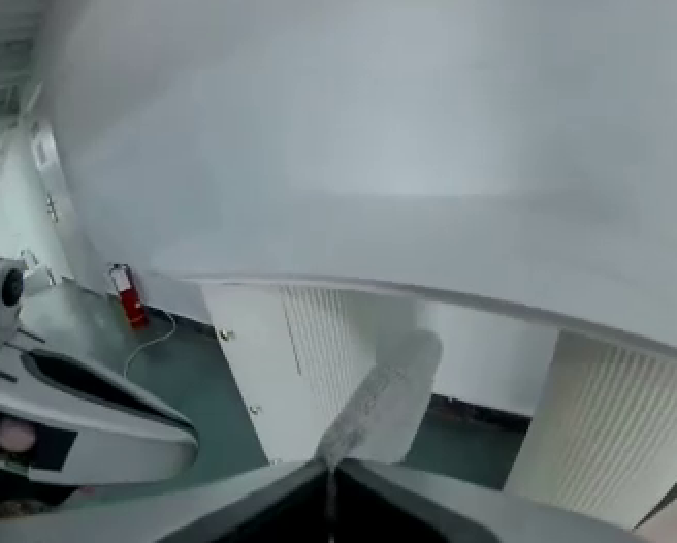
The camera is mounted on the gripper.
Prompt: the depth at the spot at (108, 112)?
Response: 60.2 inches

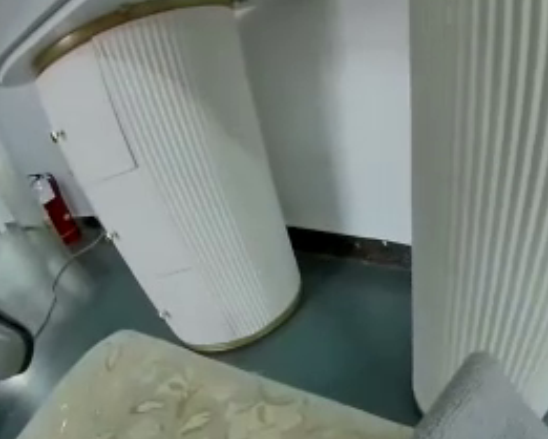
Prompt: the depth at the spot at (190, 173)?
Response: 26.4 inches

